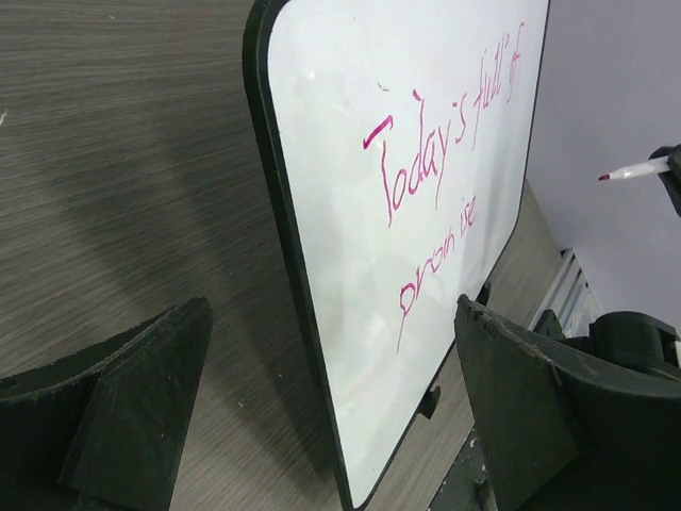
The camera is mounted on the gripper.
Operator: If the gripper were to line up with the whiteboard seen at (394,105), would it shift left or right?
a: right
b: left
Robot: a: right
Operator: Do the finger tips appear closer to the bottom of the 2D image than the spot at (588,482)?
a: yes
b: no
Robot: b: no
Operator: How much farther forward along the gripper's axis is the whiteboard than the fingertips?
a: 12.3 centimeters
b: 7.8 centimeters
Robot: b: 7.8 centimeters
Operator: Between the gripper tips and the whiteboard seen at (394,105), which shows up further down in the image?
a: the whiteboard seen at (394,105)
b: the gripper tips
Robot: b: the gripper tips
